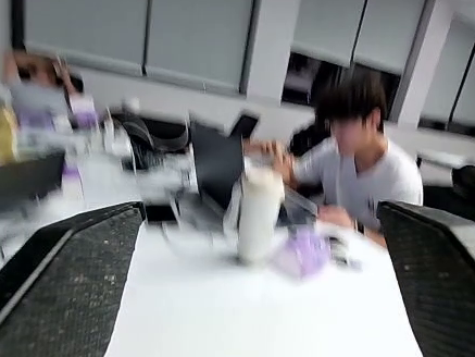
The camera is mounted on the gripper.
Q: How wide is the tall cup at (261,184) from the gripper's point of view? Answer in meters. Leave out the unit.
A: 0.075
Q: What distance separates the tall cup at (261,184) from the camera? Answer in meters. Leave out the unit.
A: 0.618
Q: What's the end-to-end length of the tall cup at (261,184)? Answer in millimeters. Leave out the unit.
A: 194
